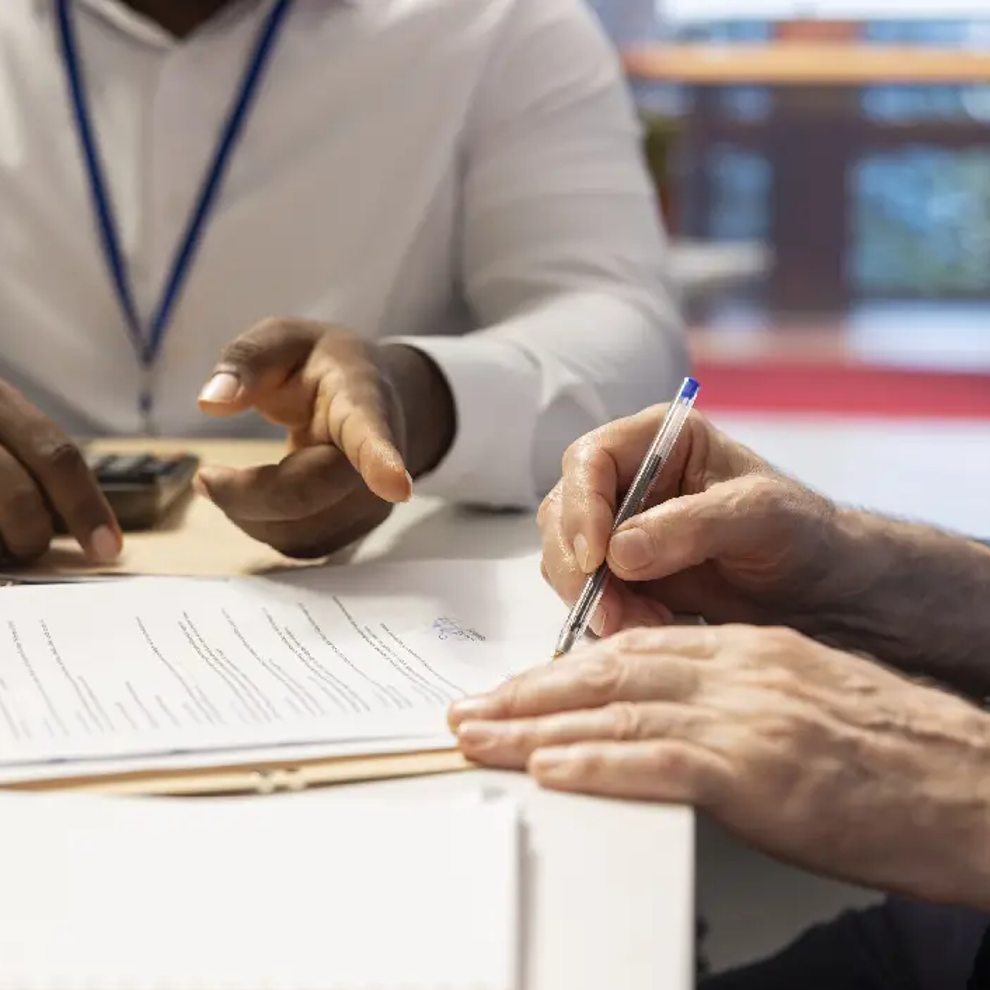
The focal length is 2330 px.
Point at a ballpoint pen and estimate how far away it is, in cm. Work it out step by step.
Location: (630, 508)
Opposite edges: (557, 656), (692, 379)
Apparent span = √((692 - 557)² + (656 - 379)²) = 308 px
True span ≈ 12.7 cm
Depth = focal length · true span / apparent span = 2330 · 12.7 / 308 = 96.1 cm
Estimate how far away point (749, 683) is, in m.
0.801
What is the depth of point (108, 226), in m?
1.418
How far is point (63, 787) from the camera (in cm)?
76.7
